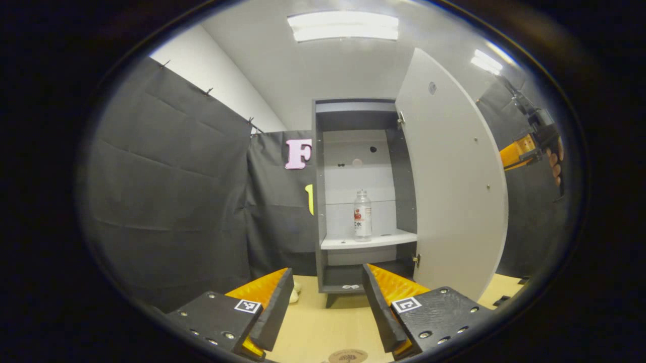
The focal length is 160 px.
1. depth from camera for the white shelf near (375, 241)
The camera is 611 millimetres from the white shelf near (375, 241).
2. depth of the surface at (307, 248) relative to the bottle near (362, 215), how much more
Around 749 millimetres, I think.
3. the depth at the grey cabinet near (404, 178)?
Estimated at 720 millimetres.
